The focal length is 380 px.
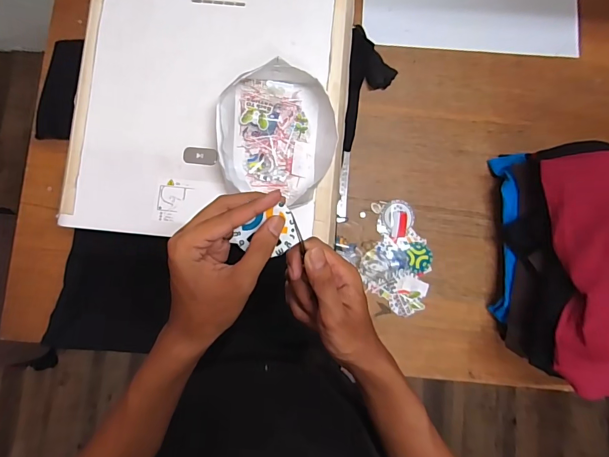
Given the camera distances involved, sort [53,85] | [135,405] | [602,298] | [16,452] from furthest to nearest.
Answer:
[16,452] > [53,85] > [602,298] > [135,405]

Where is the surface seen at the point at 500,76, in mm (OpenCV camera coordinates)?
(370, -296, 765)

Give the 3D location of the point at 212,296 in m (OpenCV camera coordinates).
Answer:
(-0.075, 0.054, 0.305)

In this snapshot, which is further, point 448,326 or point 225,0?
point 448,326

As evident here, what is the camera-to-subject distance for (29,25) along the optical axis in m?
1.533

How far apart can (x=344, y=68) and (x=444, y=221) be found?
341 mm

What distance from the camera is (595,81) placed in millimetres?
777

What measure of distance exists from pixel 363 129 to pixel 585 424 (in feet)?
4.900

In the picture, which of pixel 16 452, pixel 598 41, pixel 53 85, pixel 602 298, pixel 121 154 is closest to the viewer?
pixel 121 154

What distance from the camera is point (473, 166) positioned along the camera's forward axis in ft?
2.477

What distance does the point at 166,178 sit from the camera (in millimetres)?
527

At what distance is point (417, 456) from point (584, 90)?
2.423 ft

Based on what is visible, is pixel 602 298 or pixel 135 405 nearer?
pixel 135 405

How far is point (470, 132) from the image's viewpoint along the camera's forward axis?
75.5 cm

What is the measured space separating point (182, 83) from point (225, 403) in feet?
1.425

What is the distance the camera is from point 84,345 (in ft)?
2.150

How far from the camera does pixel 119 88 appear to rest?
0.524 metres

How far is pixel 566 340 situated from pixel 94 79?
0.775m

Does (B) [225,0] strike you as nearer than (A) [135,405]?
No

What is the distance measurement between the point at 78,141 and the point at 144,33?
19.4cm

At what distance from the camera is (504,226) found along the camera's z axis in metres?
0.719

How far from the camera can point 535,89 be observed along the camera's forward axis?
765 mm

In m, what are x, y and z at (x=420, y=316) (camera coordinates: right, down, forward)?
(0.201, 0.154, 0.732)
